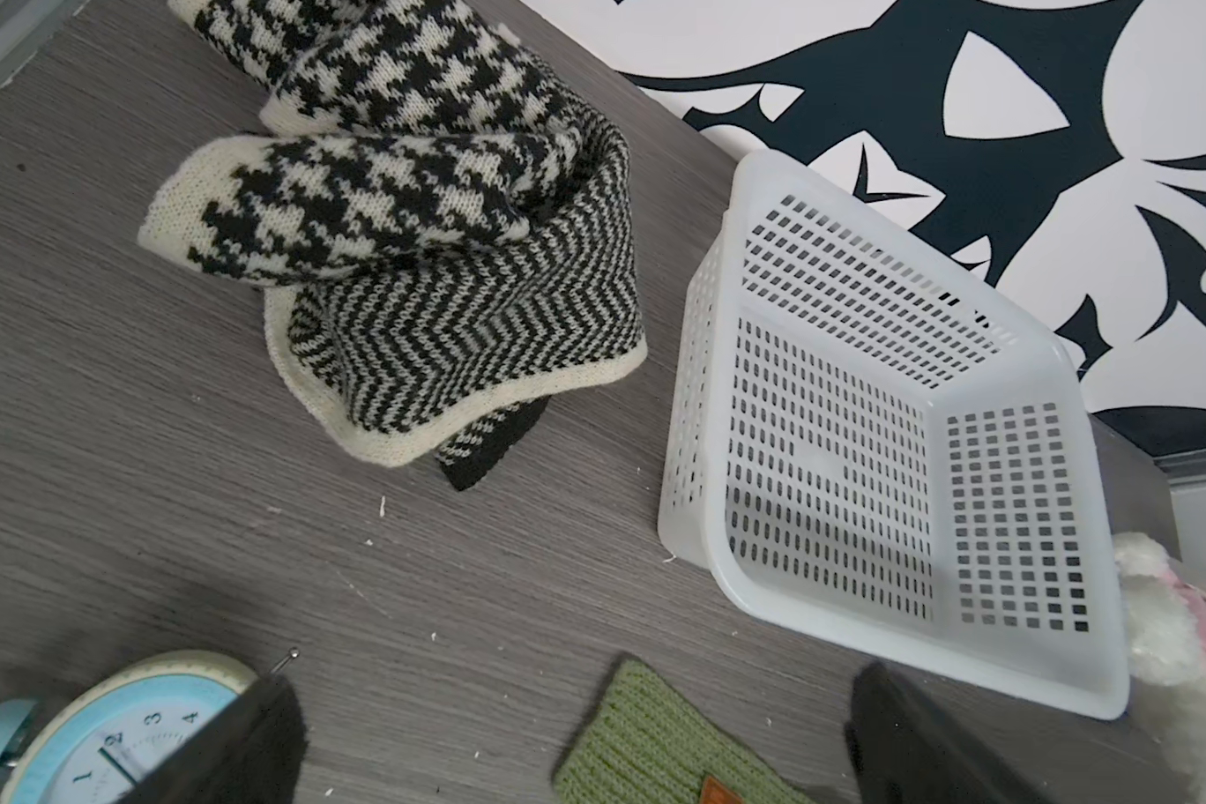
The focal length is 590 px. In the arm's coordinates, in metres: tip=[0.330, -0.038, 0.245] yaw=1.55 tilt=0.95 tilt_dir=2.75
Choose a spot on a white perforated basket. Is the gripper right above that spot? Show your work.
White perforated basket: pixel (705, 416)
Going straight down, the gripper lands at: (350, 666)
Gap right in the image ≈ 0.143 m
Gap up in the image ≈ 0.107 m
Image right, in the arm's axes = (cos(yaw), sin(yaw)) = (cos(1.55), sin(1.55)) = (0.021, 1.000)
Image up, in the arm's axes = (-sin(yaw), cos(yaw)) = (-1.000, 0.021)
Move = gap right × image right + gap up × image up = 0.143 × (0.021, 1.000) + 0.107 × (-1.000, 0.021) = (-0.104, 0.145) m
New position = tip + move = (0.330, -0.038) + (-0.104, 0.145) = (0.226, 0.107) m
Length of the move = √((-0.104)² + 0.145²) = 0.178 m
Lined up (within 0.02 m)? 0.178 ≥ 0.02, so no
